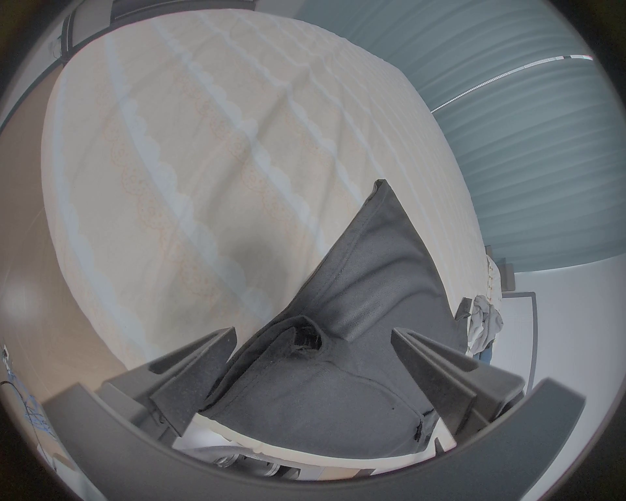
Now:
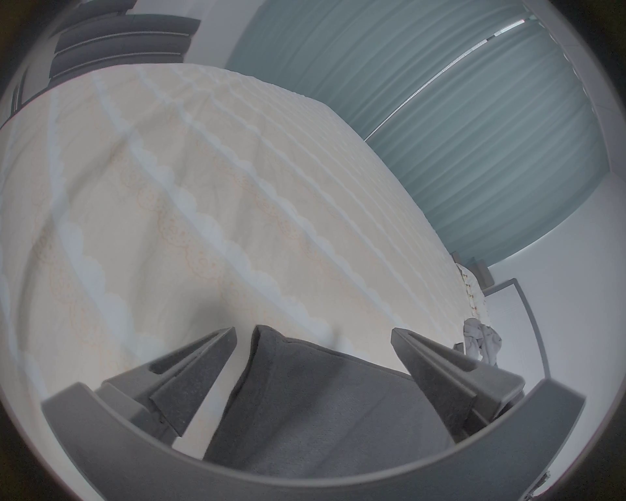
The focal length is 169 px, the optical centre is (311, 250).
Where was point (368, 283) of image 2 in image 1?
[420, 200]
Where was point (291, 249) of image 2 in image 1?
[389, 159]
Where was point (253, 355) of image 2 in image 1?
[375, 190]
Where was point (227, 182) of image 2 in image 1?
[361, 115]
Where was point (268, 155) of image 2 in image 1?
[375, 107]
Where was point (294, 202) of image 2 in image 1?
[389, 138]
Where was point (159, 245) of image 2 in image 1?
[342, 130]
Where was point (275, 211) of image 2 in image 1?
[381, 138]
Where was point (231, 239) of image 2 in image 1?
[367, 142]
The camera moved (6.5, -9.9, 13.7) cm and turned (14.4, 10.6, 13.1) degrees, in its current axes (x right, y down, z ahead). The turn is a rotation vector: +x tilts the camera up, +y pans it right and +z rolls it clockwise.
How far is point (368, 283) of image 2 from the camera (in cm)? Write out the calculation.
Match in image 1: (420, 200)
Lens distortion: too large to triangulate
Depth by eye ≈ 19.9 cm
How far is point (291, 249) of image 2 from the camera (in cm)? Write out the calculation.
Match in image 1: (389, 159)
Lens distortion: too large to triangulate
Depth by eye ≈ 14.9 cm
